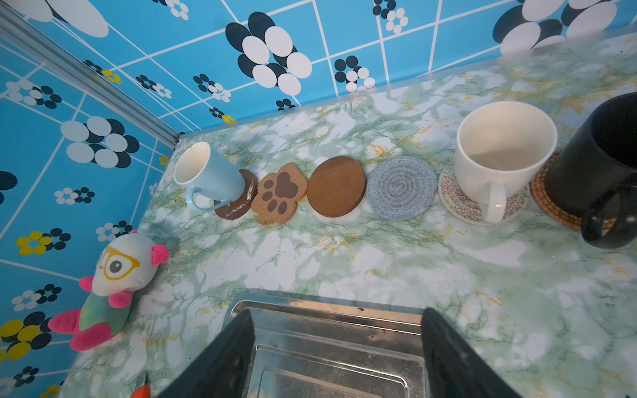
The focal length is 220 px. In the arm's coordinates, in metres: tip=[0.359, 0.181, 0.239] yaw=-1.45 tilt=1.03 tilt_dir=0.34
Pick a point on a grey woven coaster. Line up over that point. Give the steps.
Grey woven coaster: at (401, 188)
Spot straight below the gripper: (393, 330)
Gap right in the image: about 0.038 m
Gap up in the image: about 0.181 m
Image right, in the arm's axes = (cos(yaw), sin(yaw)) = (cos(-1.45), sin(-1.45)) = (0.121, -0.993)
Image up, in the arm's axes = (-sin(yaw), cos(yaw)) = (0.993, 0.121)
Move = gap right * image right + gap up * image up = 0.038 * (0.121, -0.993) + 0.181 * (0.993, 0.121) = (0.184, -0.016) m
Goal = tip + move = (0.359, 0.181) + (0.184, -0.016) = (0.543, 0.165) m
Length of the move = sqrt(0.184^2 + (-0.016)^2) = 0.185 m
Lined up before the move (within 0.02 m)? 0.185 >= 0.02, so no
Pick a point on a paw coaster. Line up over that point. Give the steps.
Paw coaster: at (279, 192)
Spot straight below the gripper: (393, 330)
Gap right in the image: about -0.192 m
Gap up in the image: about 0.223 m
Image right, in the arm's axes = (cos(yaw), sin(yaw)) = (cos(-1.45), sin(-1.45)) = (0.121, -0.993)
Image up, in the arm's axes = (-sin(yaw), cos(yaw)) = (0.993, 0.121)
Move = gap right * image right + gap up * image up = -0.192 * (0.121, -0.993) + 0.223 * (0.993, 0.121) = (0.198, 0.218) m
Goal = tip + move = (0.359, 0.181) + (0.198, 0.218) = (0.557, 0.399) m
Length of the move = sqrt(0.198^2 + 0.218^2) = 0.294 m
Lined up before the move (within 0.02 m)? 0.294 >= 0.02, so no
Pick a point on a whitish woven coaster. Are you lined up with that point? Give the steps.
Whitish woven coaster: at (459, 200)
Spot straight below the gripper: (393, 330)
Gap right in the image: about 0.110 m
Gap up in the image: about 0.148 m
Image right, in the arm's axes = (cos(yaw), sin(yaw)) = (cos(-1.45), sin(-1.45)) = (0.121, -0.993)
Image up, in the arm's axes = (-sin(yaw), cos(yaw)) = (0.993, 0.121)
Move = gap right * image right + gap up * image up = 0.110 * (0.121, -0.993) + 0.148 * (0.993, 0.121) = (0.160, -0.091) m
Goal = tip + move = (0.359, 0.181) + (0.160, -0.091) = (0.519, 0.090) m
Length of the move = sqrt(0.160^2 + (-0.091)^2) = 0.184 m
Lined up (within 0.02 m)? 0.184 >= 0.02, so no
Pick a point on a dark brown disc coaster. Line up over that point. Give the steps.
Dark brown disc coaster: at (238, 207)
Spot straight below the gripper: (393, 330)
Gap right in the image: about -0.288 m
Gap up in the image: about 0.207 m
Image right, in the arm's axes = (cos(yaw), sin(yaw)) = (cos(-1.45), sin(-1.45)) = (0.121, -0.993)
Image up, in the arm's axes = (-sin(yaw), cos(yaw)) = (0.993, 0.121)
Move = gap right * image right + gap up * image up = -0.288 * (0.121, -0.993) + 0.207 * (0.993, 0.121) = (0.171, 0.311) m
Goal = tip + move = (0.359, 0.181) + (0.171, 0.311) = (0.530, 0.492) m
Length of the move = sqrt(0.171^2 + 0.311^2) = 0.355 m
Lined up before the move (within 0.02 m)? 0.355 >= 0.02, so no
